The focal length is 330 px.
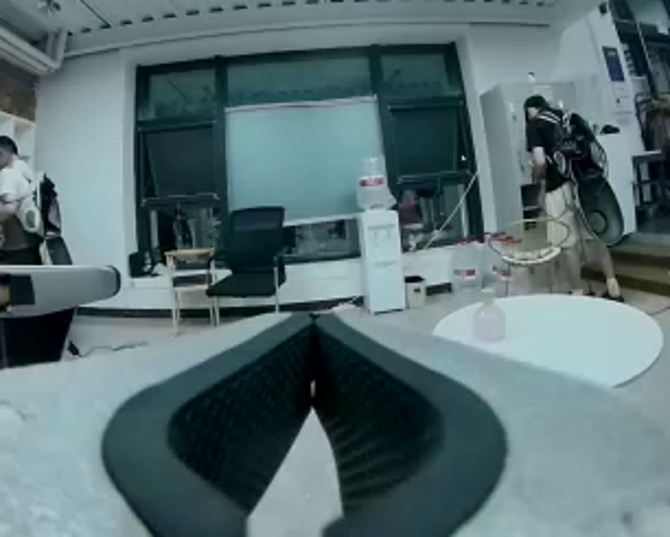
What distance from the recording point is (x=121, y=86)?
8.318ft

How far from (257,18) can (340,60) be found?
1003 millimetres

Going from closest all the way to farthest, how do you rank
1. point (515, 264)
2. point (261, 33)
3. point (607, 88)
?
1. point (515, 264)
2. point (261, 33)
3. point (607, 88)

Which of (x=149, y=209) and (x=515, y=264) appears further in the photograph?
(x=149, y=209)

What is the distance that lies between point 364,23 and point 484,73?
4.488ft

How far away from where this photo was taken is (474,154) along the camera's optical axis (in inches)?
124.32

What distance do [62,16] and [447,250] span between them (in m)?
4.372

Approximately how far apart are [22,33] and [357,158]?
382.8 centimetres

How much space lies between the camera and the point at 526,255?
2.123 m

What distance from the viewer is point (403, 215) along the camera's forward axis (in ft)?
10.970

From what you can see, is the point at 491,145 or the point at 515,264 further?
the point at 491,145

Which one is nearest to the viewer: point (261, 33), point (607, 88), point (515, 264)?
point (515, 264)

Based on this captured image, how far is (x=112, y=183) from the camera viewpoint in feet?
8.952

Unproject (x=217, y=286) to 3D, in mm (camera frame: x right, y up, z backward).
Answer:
(-841, -153, -2399)

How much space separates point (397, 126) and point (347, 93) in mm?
640

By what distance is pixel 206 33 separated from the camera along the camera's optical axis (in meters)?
2.422

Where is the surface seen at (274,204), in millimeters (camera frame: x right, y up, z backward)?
(-603, 614, -3244)

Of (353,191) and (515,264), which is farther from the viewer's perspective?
(353,191)

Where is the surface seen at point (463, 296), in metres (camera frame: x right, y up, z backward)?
(1.111, -0.285, -2.921)

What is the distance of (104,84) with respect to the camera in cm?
250.7

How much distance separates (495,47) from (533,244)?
2094 mm

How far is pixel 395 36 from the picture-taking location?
276.4 cm

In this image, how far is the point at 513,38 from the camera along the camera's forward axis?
9.027ft
